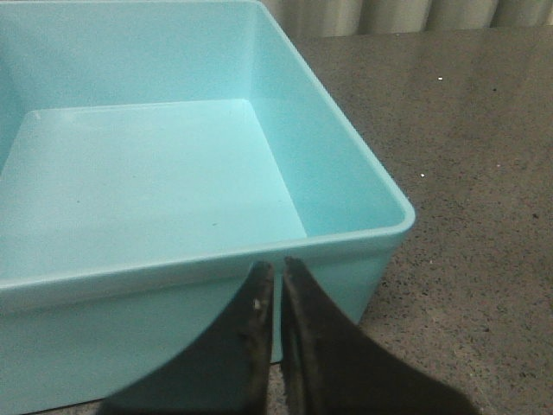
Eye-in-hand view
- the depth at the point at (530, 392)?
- 0.233 m, roughly.
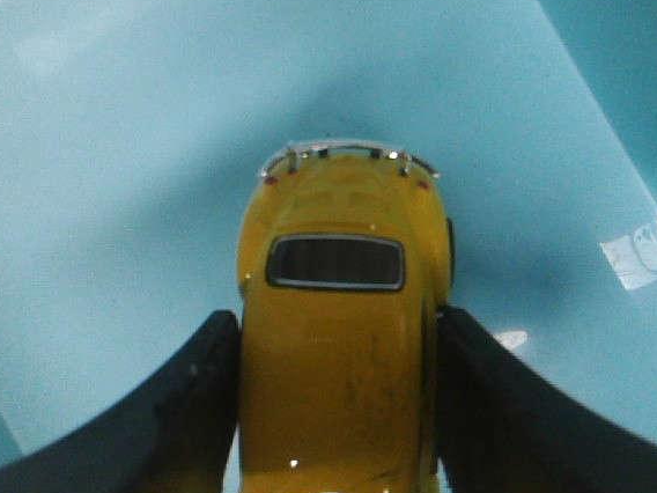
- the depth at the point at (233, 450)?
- 0.153 m, roughly.
